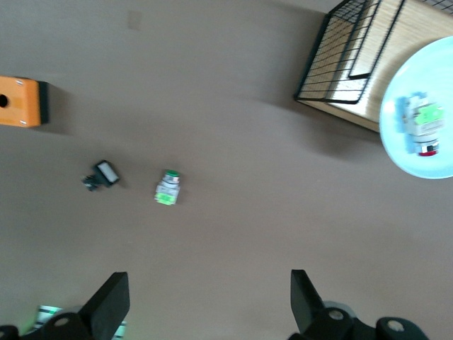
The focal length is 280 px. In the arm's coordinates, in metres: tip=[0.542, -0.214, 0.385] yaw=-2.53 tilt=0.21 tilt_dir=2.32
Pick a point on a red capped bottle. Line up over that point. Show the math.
Red capped bottle: pixel (422, 127)
Going straight down, the gripper lands at: (217, 146)
Error right in the picture ≈ 0.269 m
Error up in the picture ≈ 0.057 m
Picture right, in the arm's axes = (cos(yaw), sin(yaw)) = (cos(-2.53), sin(-2.53)) = (-0.819, -0.574)
Picture up, in the arm's axes = (-sin(yaw), cos(yaw)) = (0.574, -0.819)
Move = error right × picture right + error up × picture up = 0.269 × (-0.819, -0.574) + 0.057 × (0.574, -0.819) = (-0.188, -0.201) m
New position = tip + move = (0.542, -0.214) + (-0.188, -0.201) = (0.354, -0.415) m
Distance to move = √((-0.188)² + (-0.201)²) = 0.275 m
Lined up before moving (within 0.02 m)? 0.275 ≥ 0.02, so no
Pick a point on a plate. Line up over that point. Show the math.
Plate: pixel (432, 70)
Going straight down, the gripper lands at: (217, 146)
Error right in the picture ≈ 0.286 m
Error up in the picture ≈ 0.128 m
Picture right, in the arm's axes = (cos(yaw), sin(yaw)) = (cos(-2.53), sin(-2.53)) = (-0.819, -0.574)
Picture up, in the arm's axes = (-sin(yaw), cos(yaw)) = (0.574, -0.819)
Move = error right × picture right + error up × picture up = 0.286 × (-0.819, -0.574) + 0.128 × (0.574, -0.819) = (-0.161, -0.269) m
New position = tip + move = (0.542, -0.214) + (-0.161, -0.269) = (0.381, -0.483) m
Distance to move = √((-0.161)² + (-0.269)²) = 0.313 m
Lined up before moving (within 0.02 m)? 0.313 ≥ 0.02, so no
